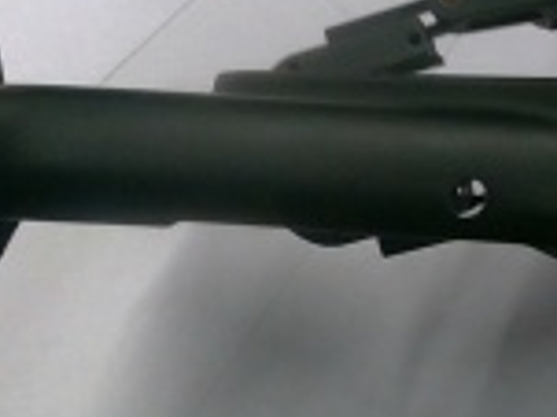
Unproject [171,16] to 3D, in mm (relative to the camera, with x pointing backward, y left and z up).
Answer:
(-298, 40, 72)

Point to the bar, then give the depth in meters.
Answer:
(330, 156), 0.080 meters

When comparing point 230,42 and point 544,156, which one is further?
point 230,42

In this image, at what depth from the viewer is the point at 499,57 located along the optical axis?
340 millimetres

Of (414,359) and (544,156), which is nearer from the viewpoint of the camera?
(544,156)

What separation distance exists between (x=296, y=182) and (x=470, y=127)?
0.018 m

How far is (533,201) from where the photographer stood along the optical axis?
0.260 ft

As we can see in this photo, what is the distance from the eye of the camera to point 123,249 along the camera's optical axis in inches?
9.91

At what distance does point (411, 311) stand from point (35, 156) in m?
0.205

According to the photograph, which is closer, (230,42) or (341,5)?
(230,42)

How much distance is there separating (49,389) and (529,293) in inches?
6.56

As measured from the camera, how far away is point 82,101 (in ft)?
0.278

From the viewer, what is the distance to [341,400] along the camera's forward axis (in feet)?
0.821

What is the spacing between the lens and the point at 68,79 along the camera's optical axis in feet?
0.897

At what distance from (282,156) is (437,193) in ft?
0.052

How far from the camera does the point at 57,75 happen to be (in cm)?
27.3

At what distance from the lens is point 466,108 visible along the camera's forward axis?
82 millimetres

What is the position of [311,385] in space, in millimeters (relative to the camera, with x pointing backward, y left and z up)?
(-250, -10, -54)
